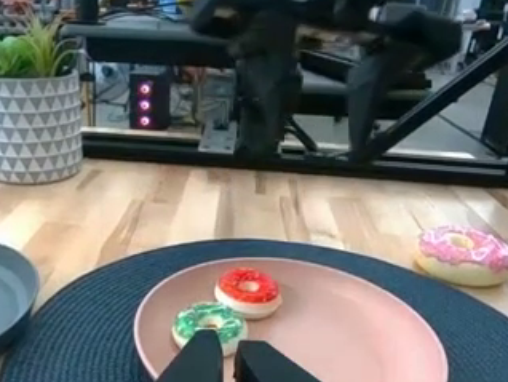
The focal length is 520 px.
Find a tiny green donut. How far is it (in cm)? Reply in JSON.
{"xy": [208, 315], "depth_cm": 36.3}
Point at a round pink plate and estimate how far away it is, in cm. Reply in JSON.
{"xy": [350, 333], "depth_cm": 37.5}
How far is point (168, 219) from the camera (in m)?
0.60
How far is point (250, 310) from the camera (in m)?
0.38
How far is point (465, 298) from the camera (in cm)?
45.3
